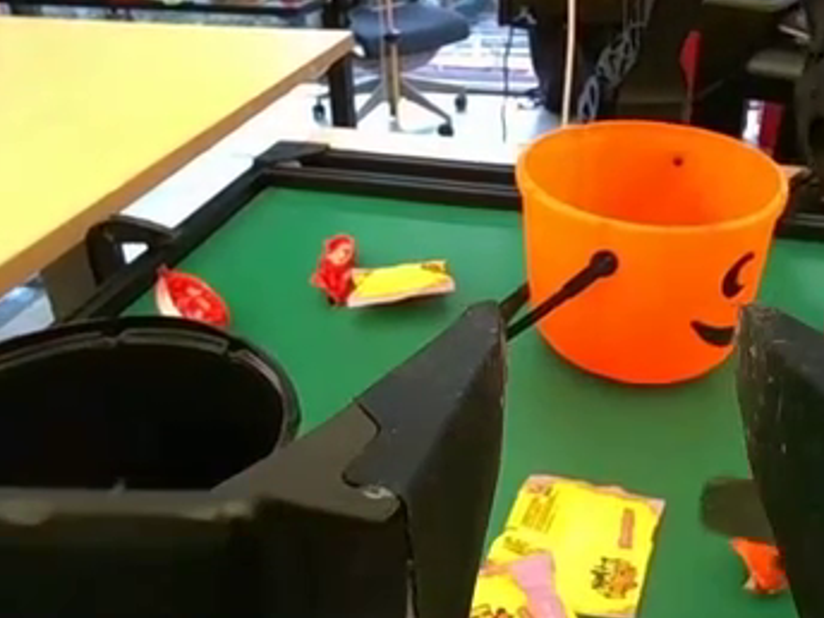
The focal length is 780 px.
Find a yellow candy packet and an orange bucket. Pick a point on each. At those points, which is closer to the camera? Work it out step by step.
Yellow candy packet: pixel (590, 523), depth ≈ 41.1 cm
Orange bucket: pixel (657, 192), depth ≈ 60.2 cm
Comparison: 41.1 < 60.2
Closer to the camera: yellow candy packet
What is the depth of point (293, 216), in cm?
72.9
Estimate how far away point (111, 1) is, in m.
2.003
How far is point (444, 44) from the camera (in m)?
3.004
